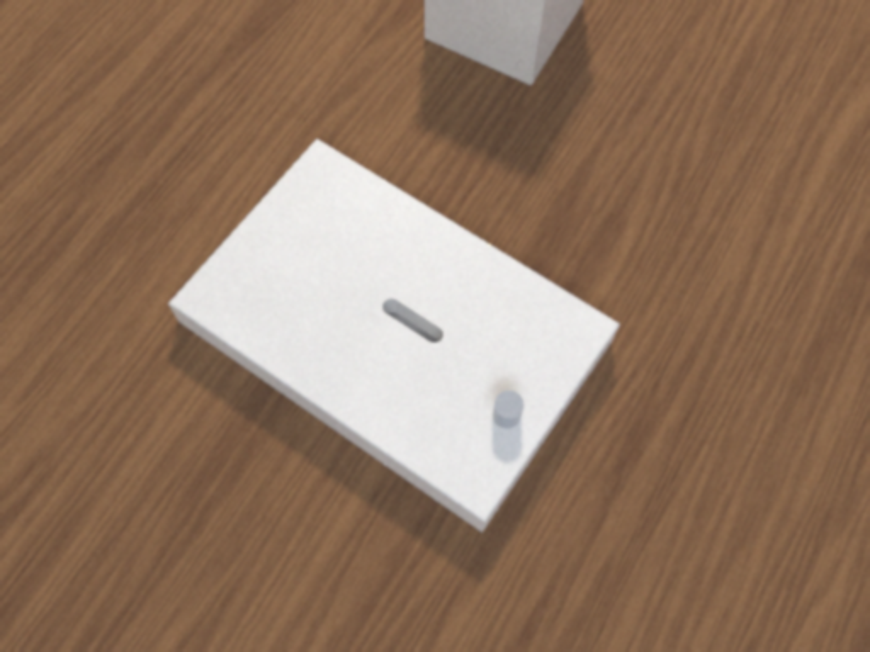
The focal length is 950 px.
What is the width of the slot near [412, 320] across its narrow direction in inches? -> 0.2
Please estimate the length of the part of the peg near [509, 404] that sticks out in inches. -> 0.4
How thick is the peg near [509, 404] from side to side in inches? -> 0.3
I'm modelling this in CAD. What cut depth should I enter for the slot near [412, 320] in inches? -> 0.4
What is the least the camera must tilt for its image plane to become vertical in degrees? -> 66
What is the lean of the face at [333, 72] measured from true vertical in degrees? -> 90
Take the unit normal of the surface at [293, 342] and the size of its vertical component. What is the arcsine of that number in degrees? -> 90
